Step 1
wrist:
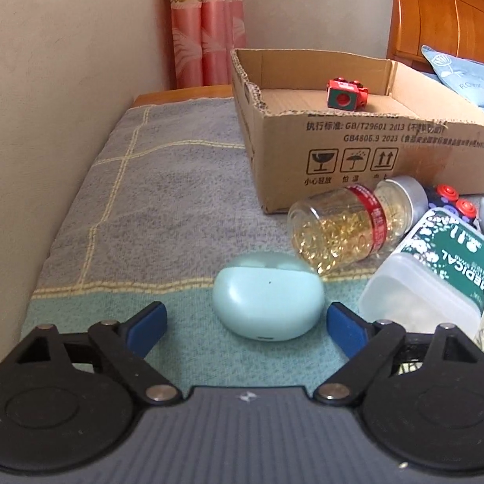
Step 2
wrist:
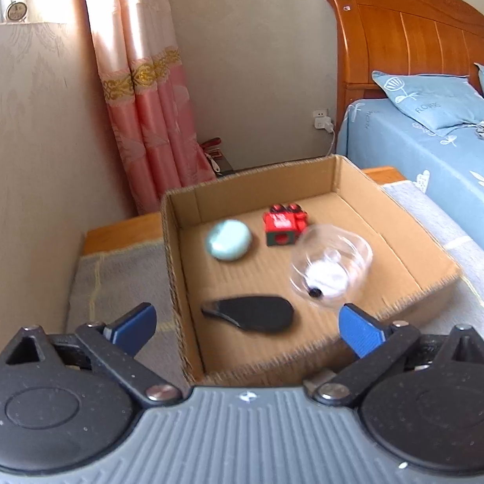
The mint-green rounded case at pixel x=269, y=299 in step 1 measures 58 millimetres across.
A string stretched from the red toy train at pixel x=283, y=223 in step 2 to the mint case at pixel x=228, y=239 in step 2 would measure 67 millimetres.
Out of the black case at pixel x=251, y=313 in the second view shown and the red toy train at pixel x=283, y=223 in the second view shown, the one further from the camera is the red toy train.
